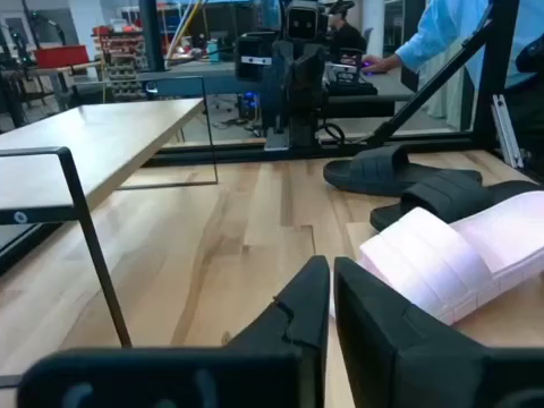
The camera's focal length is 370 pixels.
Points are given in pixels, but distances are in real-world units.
The segment joining pixel (158,181) and pixel (383,241) has a length of 464 millimeters.
Of the pair pixel (25,254) and pixel (383,241), the one farther out is pixel (25,254).
Judging by eye, pixel (187,231) is 502 millimeters from the camera.
Judging by eye, pixel (9,257) is 456 millimeters from the camera.
The depth of pixel (388,382) is 59 millimeters.
